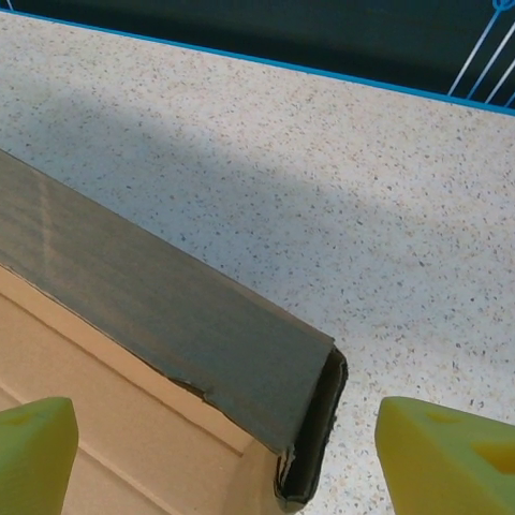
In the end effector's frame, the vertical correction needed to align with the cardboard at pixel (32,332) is 0.106 meters down.
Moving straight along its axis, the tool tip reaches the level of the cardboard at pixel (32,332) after 0.178 meters.
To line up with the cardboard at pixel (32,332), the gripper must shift left.
